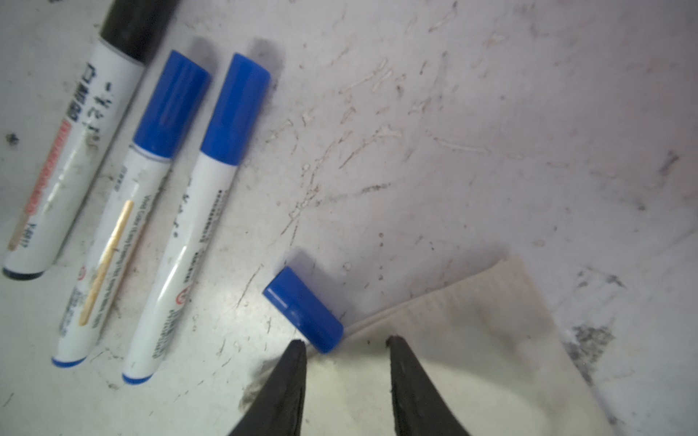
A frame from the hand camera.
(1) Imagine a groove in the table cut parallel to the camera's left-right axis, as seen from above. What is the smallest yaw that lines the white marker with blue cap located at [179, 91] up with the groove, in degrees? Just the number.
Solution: 58
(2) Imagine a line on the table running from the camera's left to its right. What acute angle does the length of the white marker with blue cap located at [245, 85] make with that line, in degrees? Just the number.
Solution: 62
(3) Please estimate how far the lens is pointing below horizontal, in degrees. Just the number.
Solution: 78
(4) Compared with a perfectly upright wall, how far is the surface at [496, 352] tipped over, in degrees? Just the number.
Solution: 89
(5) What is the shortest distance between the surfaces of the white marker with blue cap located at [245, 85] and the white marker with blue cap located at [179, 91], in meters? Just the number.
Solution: 0.010
